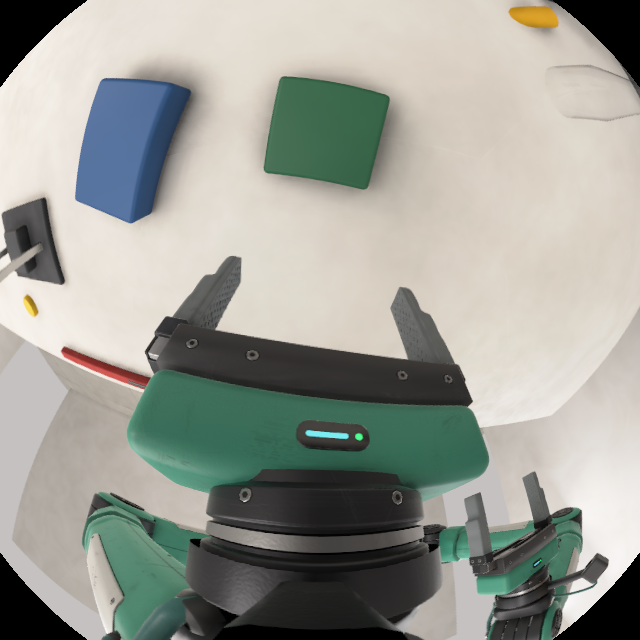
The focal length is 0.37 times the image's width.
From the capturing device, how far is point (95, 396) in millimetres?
2328

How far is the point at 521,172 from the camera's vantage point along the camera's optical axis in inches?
7.09

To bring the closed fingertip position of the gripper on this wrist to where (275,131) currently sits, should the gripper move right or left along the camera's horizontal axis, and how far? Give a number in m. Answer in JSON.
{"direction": "left", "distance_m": 0.039}

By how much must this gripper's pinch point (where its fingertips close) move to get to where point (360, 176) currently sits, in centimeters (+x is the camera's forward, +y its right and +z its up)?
(2.5, 3.7, 10.5)

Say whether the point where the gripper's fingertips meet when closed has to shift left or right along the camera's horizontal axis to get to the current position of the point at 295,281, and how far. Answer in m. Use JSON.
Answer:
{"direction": "left", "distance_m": 0.031}

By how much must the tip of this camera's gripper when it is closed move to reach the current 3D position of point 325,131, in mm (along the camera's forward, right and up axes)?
(-1, 5, 138)

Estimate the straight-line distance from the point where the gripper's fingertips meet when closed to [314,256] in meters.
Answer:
0.12

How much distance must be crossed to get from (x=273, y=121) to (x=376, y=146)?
0.09 m

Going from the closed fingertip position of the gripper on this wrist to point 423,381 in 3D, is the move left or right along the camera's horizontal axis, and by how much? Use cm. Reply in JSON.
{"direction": "right", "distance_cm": 3.6}

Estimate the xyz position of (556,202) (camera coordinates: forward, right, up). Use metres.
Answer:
(0.190, 0.341, 0.170)

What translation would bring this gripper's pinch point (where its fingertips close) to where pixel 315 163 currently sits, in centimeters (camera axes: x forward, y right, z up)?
(1.8, -0.4, 11.4)

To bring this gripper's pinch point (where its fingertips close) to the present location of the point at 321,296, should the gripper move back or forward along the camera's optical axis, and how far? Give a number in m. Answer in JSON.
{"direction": "forward", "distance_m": 0.142}

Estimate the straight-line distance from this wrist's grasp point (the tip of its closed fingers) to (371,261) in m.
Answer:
0.13

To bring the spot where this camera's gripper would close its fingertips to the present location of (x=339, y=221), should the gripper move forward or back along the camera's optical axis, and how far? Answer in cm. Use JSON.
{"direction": "forward", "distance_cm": 8.1}

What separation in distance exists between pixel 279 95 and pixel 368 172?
0.11 m

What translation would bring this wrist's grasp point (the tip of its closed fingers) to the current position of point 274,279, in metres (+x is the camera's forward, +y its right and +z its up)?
(0.127, -0.057, 0.025)

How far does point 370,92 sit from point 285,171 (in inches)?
4.30

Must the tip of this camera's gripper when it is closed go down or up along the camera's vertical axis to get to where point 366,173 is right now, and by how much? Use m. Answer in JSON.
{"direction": "up", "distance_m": 0.107}

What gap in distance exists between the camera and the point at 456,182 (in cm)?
20.5

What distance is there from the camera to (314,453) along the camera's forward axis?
0.05 m
